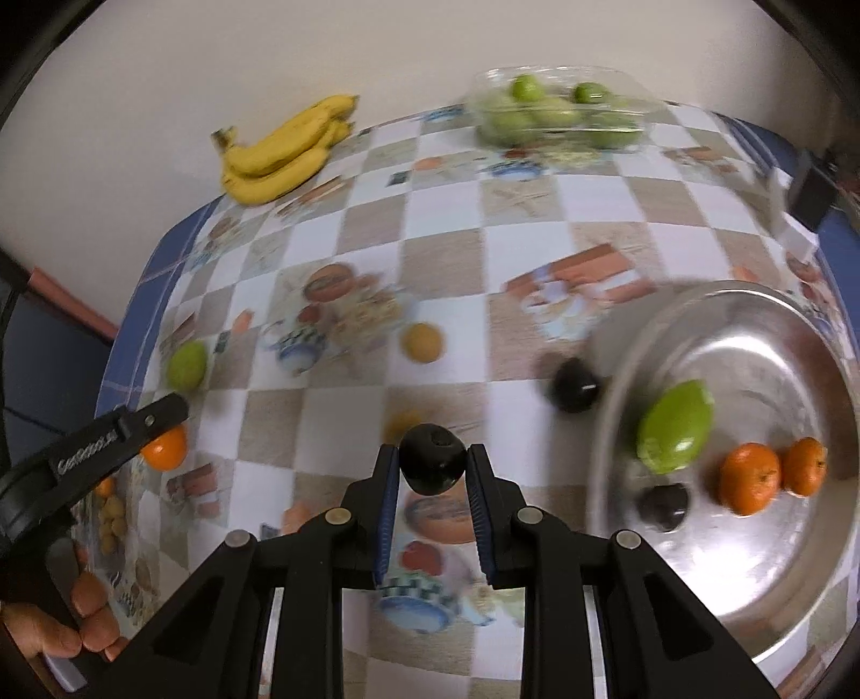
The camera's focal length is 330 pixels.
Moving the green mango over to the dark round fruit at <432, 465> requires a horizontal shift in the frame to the left.
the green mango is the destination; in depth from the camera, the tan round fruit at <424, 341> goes closer
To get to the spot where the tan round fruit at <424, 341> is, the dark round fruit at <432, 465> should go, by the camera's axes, 0.4cm to the left, 5.1cm up and 8.2cm forward.
